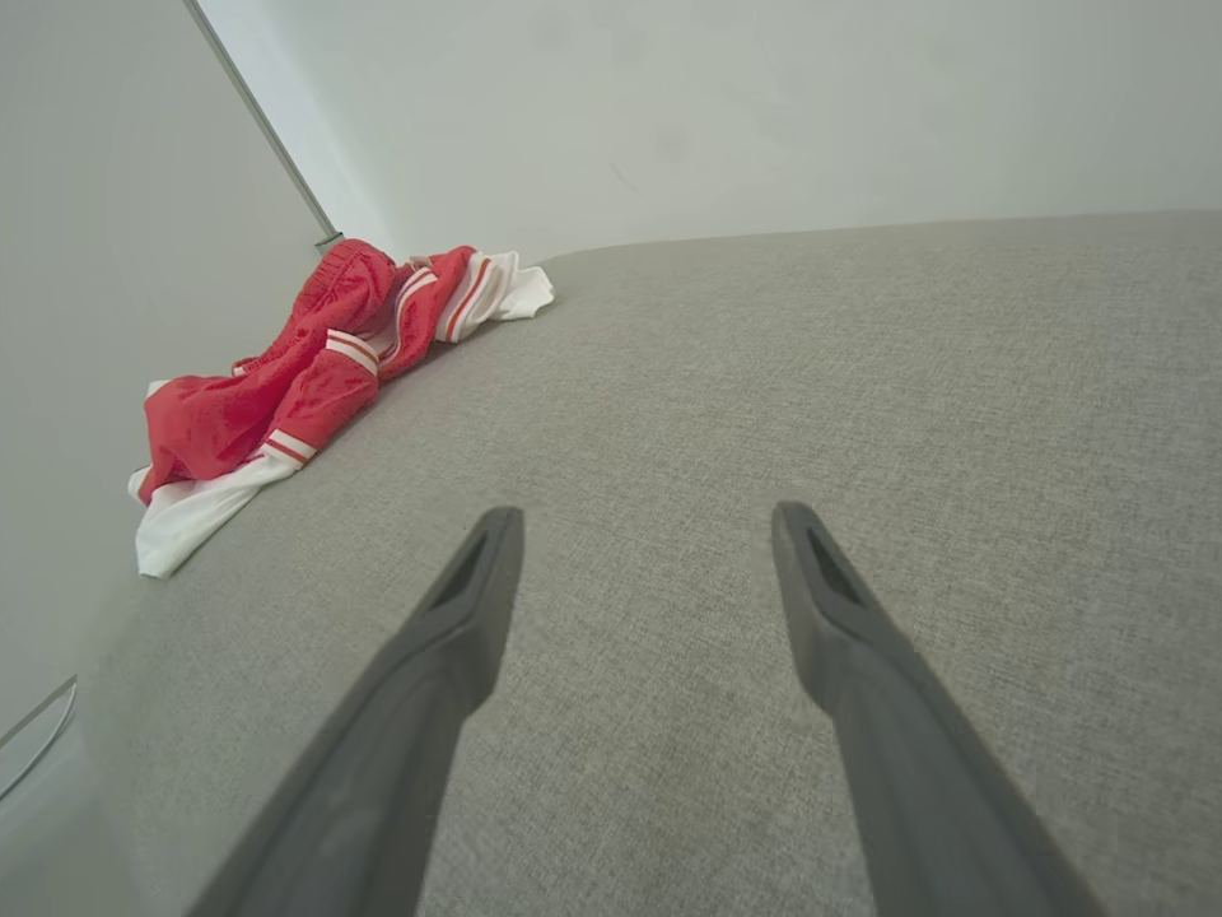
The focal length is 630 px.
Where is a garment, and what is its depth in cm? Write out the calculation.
Location: (242, 424)
Endpoints: (134, 493), (476, 251)
Size in pixels = sqrt((476 - 134)**2 + (493 - 251)**2) = 419 px
Physical size ~ 29.0 cm
Distance = focal length * physical size / size in pixels = 630 * 29.0 / 419 = 43.6 cm
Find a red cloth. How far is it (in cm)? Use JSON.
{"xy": [298, 390], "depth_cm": 38.3}
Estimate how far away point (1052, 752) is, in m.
0.127
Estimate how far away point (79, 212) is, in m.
0.783
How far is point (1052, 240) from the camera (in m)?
0.278
